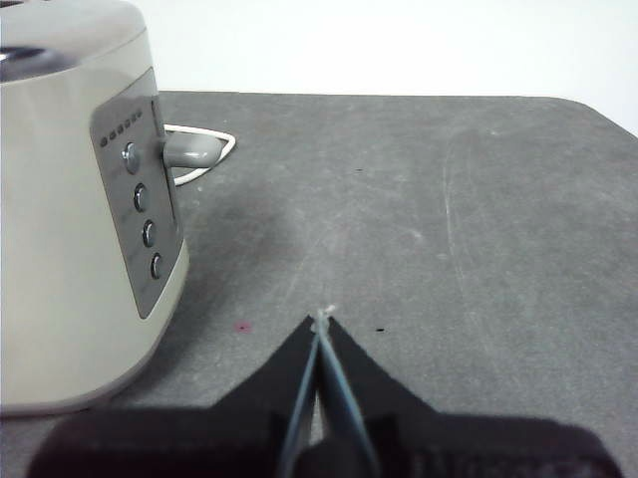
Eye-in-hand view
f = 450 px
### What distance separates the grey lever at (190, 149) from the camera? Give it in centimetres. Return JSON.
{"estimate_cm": 24.8}

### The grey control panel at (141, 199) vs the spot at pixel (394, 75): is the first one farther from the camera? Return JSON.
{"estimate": false}

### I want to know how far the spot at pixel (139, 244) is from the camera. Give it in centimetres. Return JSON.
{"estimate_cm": 21.8}

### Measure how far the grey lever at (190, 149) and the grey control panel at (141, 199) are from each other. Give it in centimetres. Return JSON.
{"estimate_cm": 4.5}

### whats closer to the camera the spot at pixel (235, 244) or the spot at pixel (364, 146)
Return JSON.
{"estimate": "spot at pixel (235, 244)"}

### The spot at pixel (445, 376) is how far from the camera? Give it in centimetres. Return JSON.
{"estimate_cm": 26.0}

